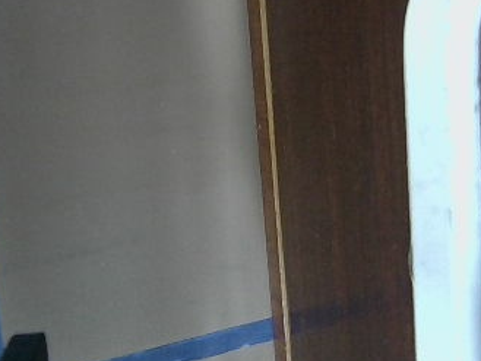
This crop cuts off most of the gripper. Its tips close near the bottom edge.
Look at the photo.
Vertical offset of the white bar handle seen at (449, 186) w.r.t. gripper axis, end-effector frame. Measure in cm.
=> up 4.7 cm
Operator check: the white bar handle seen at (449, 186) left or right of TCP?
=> right
